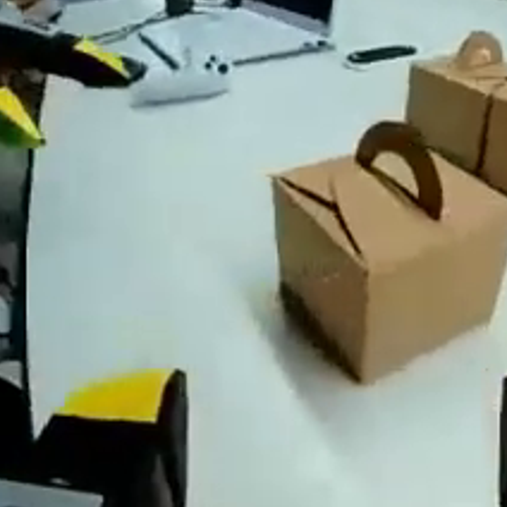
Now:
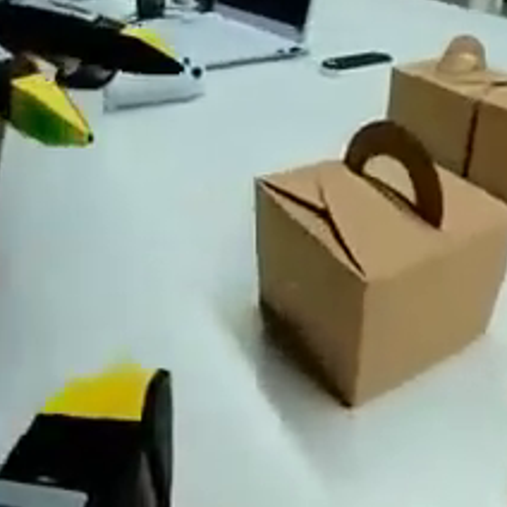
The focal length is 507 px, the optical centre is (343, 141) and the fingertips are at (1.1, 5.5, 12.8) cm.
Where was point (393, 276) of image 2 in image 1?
[393, 268]
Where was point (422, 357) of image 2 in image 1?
[427, 341]
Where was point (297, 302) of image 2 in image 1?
[312, 288]
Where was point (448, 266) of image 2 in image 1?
[447, 258]
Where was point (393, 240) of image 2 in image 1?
[395, 234]
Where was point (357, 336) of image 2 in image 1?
[363, 321]
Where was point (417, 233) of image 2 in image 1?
[418, 226]
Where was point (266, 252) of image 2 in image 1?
[284, 242]
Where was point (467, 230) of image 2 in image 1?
[466, 224]
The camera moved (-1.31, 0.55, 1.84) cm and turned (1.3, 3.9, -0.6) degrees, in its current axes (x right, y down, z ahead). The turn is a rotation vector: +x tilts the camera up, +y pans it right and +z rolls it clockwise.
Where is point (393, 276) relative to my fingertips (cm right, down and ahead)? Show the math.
Same point in image 1: (393, 268)
Lens distortion: small
Corrected for the turn = (393, 268) rotated by (-1.3, -3.9, 0.6) degrees = (357, 280)
Disparity in x = 357 − 393 = -36 px
Pixels from centre = 357 − 343 = 14 px
Depth = (focal length × move right − pixels from centre × move ahead) ÷ disparity = (507 × (-1.31) − 14 × 1.84) ÷ (-36) = (-664.17 − 25.76) ÷ (-36) = -689.93 ÷ (-36) = 19.2 cm
Right of the camera ≈ 2.0 cm
Down from the camera ≈ 5.3 cm
Offset = (right, down, depth) − fingertips = (2.0, 5.3, 19.2) − (1.1, 5.5, 12.8) = (0.9, -0.2, 6.4) cm
Between the fingers? no
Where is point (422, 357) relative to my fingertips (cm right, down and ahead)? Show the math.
Same point in image 1: (427, 341)
Lens distortion: large, but it mostly cancels out here
Corrected for the turn = (427, 341) rotated by (-1.3, -3.9, 0.6) degrees = (390, 353)
Disparity in x = 390 − 422 = -32 px
Pixels from centre = 390 − 343 = 47 px
Depth = (focal length × move right − pixels from centre × move ahead) ÷ disparity = (507 × (-1.31) − 47 × 1.84) ÷ (-32) = (-664.17 − 86.48) ÷ (-32) = -750.65 ÷ (-32) = 23.5 cm
Right of the camera ≈ 3.9 cm
Down from the camera ≈ 10.8 cm
Offset = (right, down, depth) − fingertips = (3.9, 10.8, 23.5) − (1.1, 5.5, 12.8) = (2.8, 5.3, 10.7) cm
Between the fingers? no
